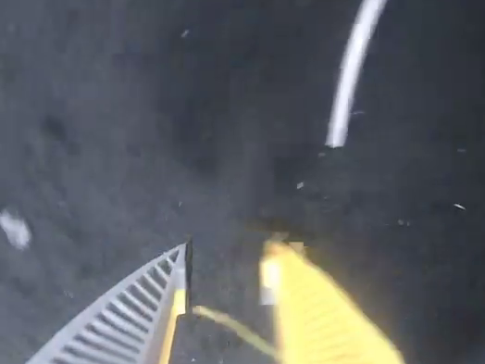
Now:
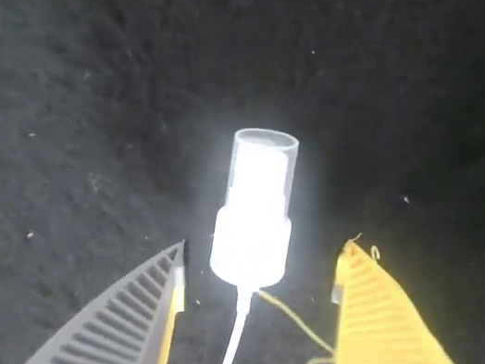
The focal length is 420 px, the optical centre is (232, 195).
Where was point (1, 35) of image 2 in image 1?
out of view
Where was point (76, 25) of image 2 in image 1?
out of view
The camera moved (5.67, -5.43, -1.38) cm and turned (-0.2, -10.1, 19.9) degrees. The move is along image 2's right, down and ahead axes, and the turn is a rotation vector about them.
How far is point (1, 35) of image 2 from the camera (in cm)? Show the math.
Same point in image 1: out of view, so can't triangulate
Depth ≈ 11.3 cm
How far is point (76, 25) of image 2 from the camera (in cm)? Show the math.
Same point in image 1: out of view, so can't triangulate
Depth ≈ 11.2 cm
